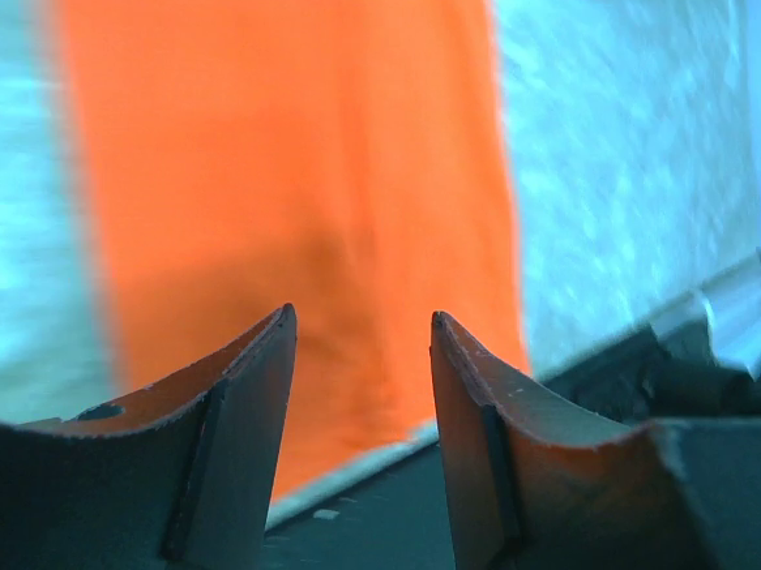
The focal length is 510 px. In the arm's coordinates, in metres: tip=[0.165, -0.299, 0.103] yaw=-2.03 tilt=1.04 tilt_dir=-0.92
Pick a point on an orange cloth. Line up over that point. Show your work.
Orange cloth: at (283, 112)
Spot straight below the gripper: (244, 299)
Gap right in the picture: about 0.017 m
Gap up in the picture: about 0.084 m
Picture right, in the arm's axes = (cos(yaw), sin(yaw)) = (cos(-2.03), sin(-2.03)) = (-0.443, -0.896)
Picture up, in the arm's axes = (-sin(yaw), cos(yaw)) = (0.896, -0.443)
Move = gap right * picture right + gap up * picture up = 0.017 * (-0.443, -0.896) + 0.084 * (0.896, -0.443) = (0.068, -0.052) m
Target = tip + move = (0.165, -0.299) + (0.068, -0.052) = (0.233, -0.351) m
Distance to move = sqrt(0.068^2 + (-0.052)^2) = 0.086 m
Lined up to begin with (within 0.02 m)? 0.086 >= 0.02, so no
